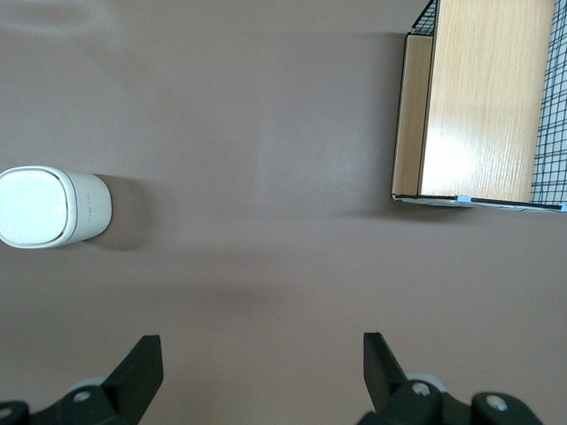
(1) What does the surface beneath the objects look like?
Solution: It is a plain, smooth, greyish-beige surface with a slight sheen.
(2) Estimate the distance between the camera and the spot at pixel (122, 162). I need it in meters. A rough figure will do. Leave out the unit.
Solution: 0.65
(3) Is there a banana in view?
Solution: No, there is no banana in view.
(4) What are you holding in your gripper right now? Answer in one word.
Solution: Nothing
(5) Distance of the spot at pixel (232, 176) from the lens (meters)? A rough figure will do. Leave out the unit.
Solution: 0.65
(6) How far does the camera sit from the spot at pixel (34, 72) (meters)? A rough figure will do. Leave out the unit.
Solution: 0.64
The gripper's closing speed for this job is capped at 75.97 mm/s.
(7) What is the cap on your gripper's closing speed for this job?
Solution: The closing speed is capped at 75.97 mm/s.
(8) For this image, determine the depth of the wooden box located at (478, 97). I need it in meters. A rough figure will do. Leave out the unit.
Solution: 0.47
